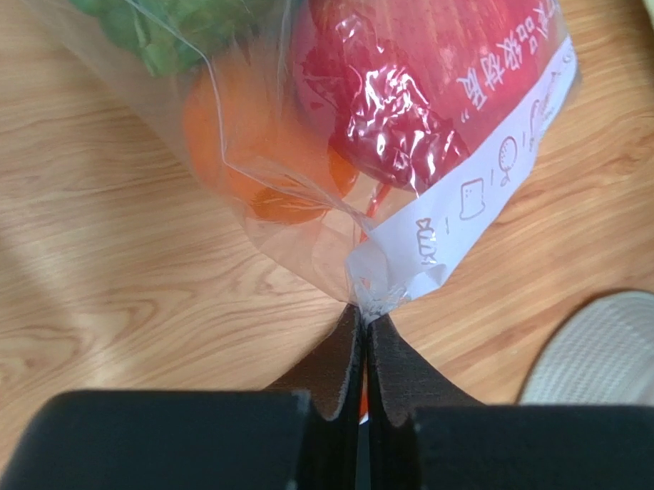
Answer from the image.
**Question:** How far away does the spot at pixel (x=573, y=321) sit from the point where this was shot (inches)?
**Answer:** 13.6

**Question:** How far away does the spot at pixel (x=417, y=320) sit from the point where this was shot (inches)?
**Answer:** 11.5

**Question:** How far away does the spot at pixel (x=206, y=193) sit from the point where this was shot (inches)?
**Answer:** 8.9

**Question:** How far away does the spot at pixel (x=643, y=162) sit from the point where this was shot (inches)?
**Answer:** 13.6

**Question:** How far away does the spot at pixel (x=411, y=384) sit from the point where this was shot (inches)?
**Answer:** 3.2

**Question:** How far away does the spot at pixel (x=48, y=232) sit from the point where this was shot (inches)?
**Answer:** 8.1

